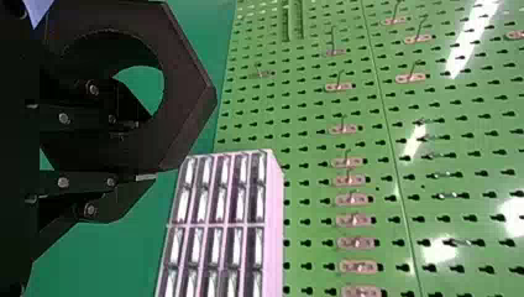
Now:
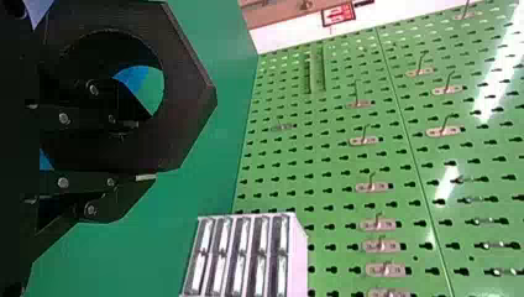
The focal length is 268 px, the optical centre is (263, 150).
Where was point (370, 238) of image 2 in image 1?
[339, 174]
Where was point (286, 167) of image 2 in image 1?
[263, 113]
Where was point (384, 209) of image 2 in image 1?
[353, 148]
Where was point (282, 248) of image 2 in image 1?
[260, 179]
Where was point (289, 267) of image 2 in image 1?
[267, 196]
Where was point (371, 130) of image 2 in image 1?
[345, 77]
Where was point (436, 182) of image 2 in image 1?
[400, 124]
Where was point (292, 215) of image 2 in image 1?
[269, 151]
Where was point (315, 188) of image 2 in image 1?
[291, 132]
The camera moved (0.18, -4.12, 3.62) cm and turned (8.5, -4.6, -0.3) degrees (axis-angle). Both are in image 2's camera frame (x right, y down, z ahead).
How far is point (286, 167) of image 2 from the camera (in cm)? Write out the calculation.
Same point in image 1: (263, 113)
Lens distortion: small
Without the rotation = (263, 113) rotated by (-8.5, 4.6, 0.3) degrees = (285, 153)
Shift in y = 153 - 167 = -14 px
Pixels from centre = 153 - 150 = 3 px
Depth = (focal length · move down - pixels from centre · move ahead) / shift = (268 · (-4.12) - 3 · 3.62) / (-14) = (-1104.16 - 10.86) / (-14) = -1115.02 / (-14) = 79.6 cm
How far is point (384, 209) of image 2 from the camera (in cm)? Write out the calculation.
Same point in image 1: (353, 148)
Lens distortion: small
Without the rotation = (353, 148) rotated by (-8.5, 4.6, 0.3) degrees = (379, 189)
Shift in y = 189 - 209 = -20 px
Pixels from centre = 189 - 150 = 39 px
Depth = (focal length · move down - pixels from centre · move ahead) / shift = (268 · (-4.12) - 39 · 3.62) / (-20) = (-1104.16 - 141.18) / (-20) = -1245.34 / (-20) = 62.3 cm
